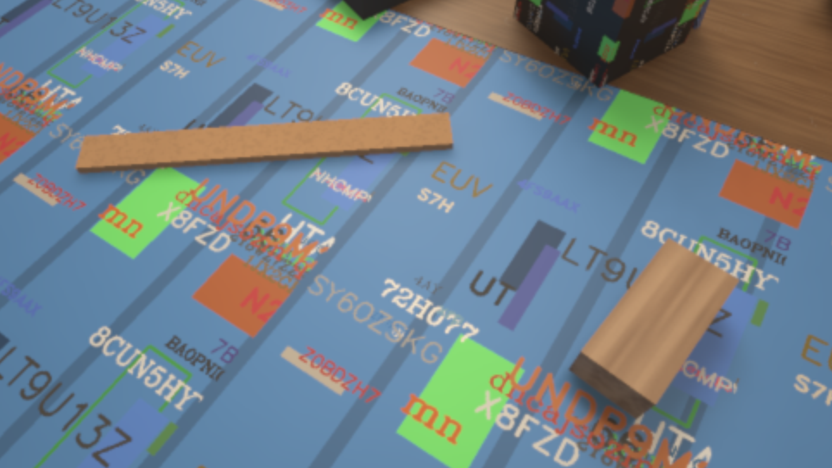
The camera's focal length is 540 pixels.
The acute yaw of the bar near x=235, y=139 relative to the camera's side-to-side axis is 4°.
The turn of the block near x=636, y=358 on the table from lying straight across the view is 49°.
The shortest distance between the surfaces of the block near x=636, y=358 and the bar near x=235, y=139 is 10.5 cm.
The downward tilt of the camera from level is 56°.
